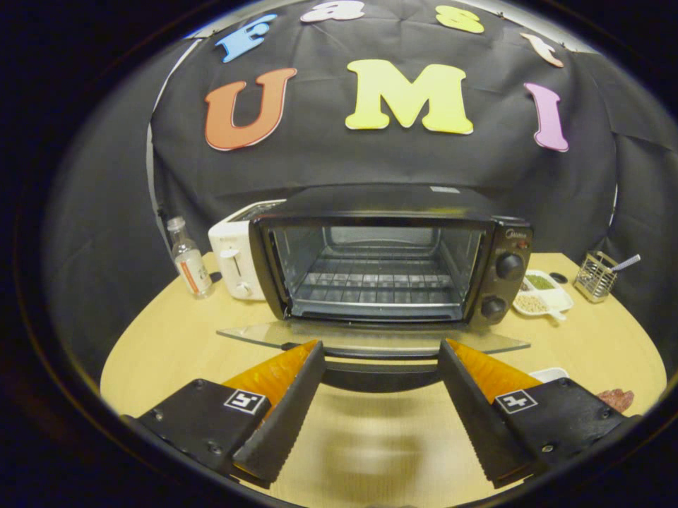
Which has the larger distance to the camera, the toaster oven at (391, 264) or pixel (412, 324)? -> The more distant is the toaster oven at (391, 264).
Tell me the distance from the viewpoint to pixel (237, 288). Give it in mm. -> 400 mm.
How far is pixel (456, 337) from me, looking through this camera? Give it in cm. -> Estimated at 28.5 cm.
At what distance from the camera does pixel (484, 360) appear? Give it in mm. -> Maybe 94 mm.
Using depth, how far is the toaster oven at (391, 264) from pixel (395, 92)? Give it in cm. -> Estimated: 54.8 cm.
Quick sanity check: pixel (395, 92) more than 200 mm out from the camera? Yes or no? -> yes
